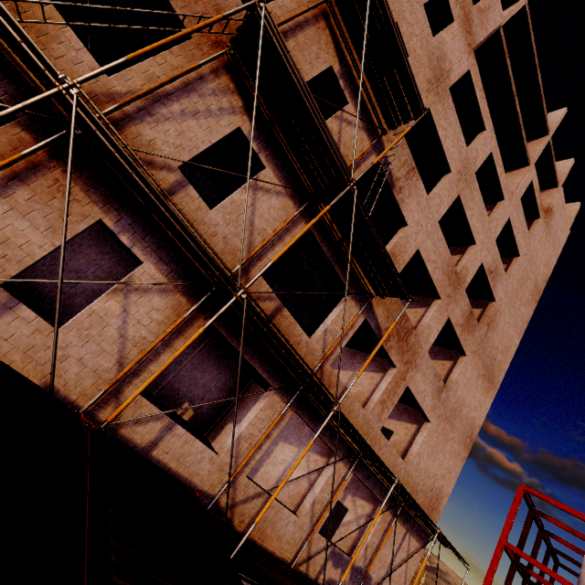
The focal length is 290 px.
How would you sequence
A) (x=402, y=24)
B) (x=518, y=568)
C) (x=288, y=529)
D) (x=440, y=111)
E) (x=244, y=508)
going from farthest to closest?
(x=518, y=568)
(x=440, y=111)
(x=402, y=24)
(x=288, y=529)
(x=244, y=508)

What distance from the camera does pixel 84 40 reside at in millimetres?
10648

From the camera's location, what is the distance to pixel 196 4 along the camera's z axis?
664cm

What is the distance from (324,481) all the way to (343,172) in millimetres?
9662

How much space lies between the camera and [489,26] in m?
14.1

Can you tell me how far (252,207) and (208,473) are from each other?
6974 mm

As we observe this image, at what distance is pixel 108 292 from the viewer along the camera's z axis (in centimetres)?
603

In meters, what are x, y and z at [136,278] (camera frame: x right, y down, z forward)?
(-3.36, -0.31, 6.30)

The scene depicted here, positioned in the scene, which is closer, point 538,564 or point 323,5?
point 323,5

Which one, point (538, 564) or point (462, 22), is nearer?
point (462, 22)

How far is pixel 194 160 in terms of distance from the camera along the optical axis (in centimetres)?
1158

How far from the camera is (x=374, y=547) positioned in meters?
11.5

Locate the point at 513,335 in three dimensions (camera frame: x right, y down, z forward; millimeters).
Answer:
(13584, 2672, 18000)

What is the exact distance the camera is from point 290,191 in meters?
8.34

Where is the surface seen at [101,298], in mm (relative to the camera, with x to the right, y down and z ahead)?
(-3908, 121, 5969)

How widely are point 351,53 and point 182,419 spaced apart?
16535mm

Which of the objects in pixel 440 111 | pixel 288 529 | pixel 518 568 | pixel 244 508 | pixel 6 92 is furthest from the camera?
pixel 518 568

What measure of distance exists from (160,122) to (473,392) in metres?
17.9

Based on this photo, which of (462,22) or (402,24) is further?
(462,22)

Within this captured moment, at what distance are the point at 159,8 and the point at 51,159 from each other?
202 inches

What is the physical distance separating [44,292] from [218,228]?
9263mm

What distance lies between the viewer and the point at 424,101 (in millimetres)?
11578

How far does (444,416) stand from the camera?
14.0 m
